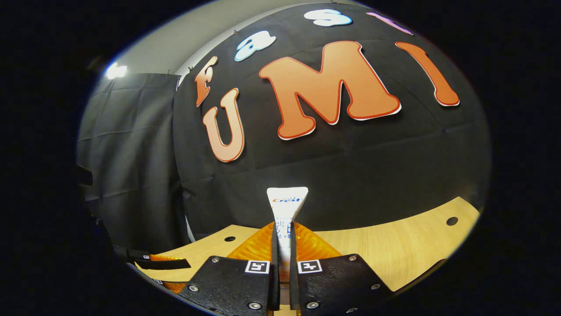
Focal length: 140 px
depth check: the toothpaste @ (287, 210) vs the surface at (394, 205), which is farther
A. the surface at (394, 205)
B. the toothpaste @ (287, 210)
A.
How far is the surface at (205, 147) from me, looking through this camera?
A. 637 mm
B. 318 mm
A.
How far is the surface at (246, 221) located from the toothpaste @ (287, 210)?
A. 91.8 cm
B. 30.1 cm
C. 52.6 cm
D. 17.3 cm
C.
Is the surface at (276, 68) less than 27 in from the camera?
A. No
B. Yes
B.
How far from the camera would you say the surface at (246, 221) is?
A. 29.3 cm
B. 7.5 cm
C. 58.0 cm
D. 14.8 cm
C.
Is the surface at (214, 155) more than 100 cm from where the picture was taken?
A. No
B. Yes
A.
